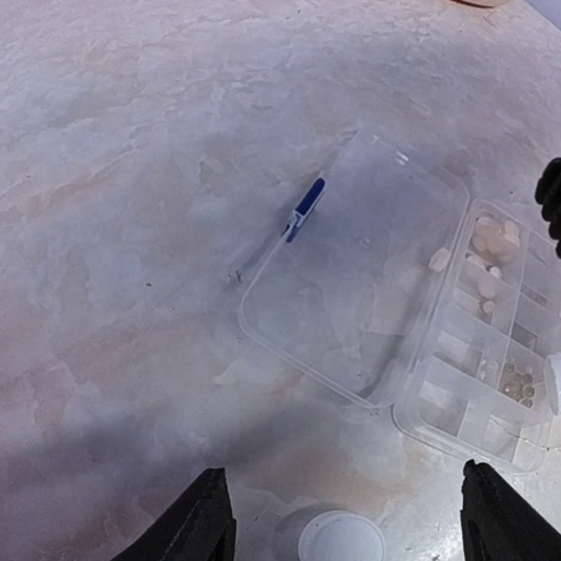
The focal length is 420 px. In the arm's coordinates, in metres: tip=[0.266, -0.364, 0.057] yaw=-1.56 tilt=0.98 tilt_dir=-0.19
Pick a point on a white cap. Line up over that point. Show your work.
White cap: at (338, 536)
Spot straight below the gripper: (307, 487)
Offset right in the picture ≈ 0.012 m
Offset up in the picture ≈ -0.019 m
Picture right, in the arm's axes = (cos(yaw), sin(yaw)) = (cos(-1.56), sin(-1.56)) = (0.011, -1.000)
Picture up, in the arm's axes = (-sin(yaw), cos(yaw)) = (1.000, 0.011)
Move = offset right × picture right + offset up × picture up = 0.012 × (0.011, -1.000) + (-0.019) × (1.000, 0.011) = (-0.019, -0.012) m
Target = tip + move = (0.266, -0.364) + (-0.019, -0.012) = (0.247, -0.376) m
Distance to move = √((-0.019)² + (-0.012)²) = 0.022 m
Lined up before moving (within 0.02 m)? 0.022 ≥ 0.02, so no
